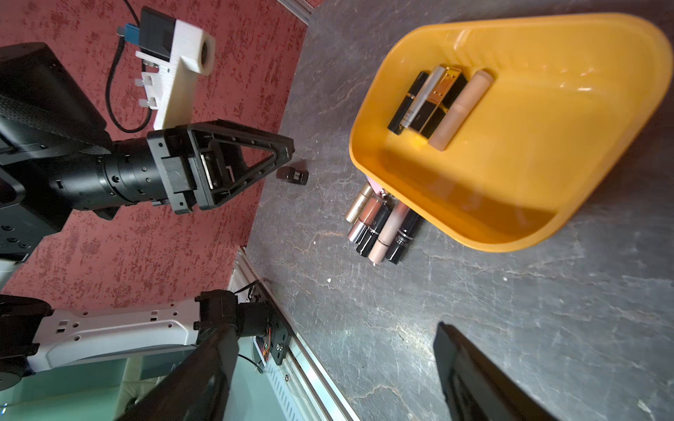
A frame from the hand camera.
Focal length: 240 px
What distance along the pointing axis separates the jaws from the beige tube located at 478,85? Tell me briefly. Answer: The beige tube located at 478,85 is 21.6cm ahead.
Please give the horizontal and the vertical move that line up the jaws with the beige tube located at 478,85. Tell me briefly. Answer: Needs 15.3cm right and 8.3cm up to point at the beige tube located at 478,85.
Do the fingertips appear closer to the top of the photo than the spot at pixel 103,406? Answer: Yes.
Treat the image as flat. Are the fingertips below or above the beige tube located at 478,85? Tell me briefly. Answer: In the image, the fingertips are below the beige tube located at 478,85.
